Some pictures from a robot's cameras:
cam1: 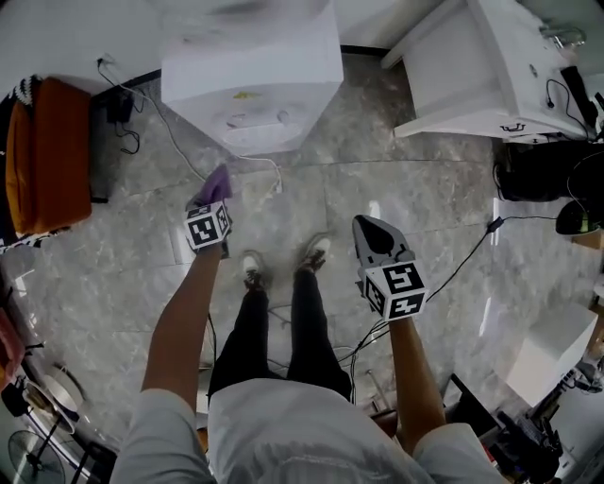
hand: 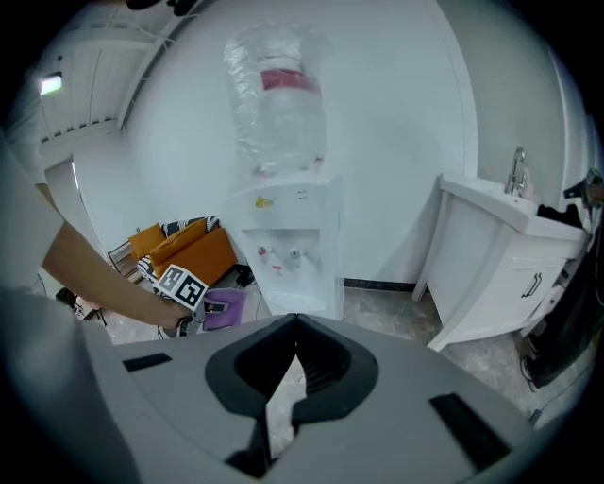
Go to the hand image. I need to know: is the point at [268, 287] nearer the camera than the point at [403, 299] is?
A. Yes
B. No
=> A. Yes
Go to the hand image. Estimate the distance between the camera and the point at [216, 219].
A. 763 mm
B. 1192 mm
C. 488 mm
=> B. 1192 mm
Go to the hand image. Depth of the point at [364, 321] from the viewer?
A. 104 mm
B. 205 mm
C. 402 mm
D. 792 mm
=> D. 792 mm
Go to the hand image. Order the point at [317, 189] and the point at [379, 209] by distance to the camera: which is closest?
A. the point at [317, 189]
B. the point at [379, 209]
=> A. the point at [317, 189]
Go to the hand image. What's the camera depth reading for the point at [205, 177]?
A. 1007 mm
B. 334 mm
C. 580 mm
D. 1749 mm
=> A. 1007 mm
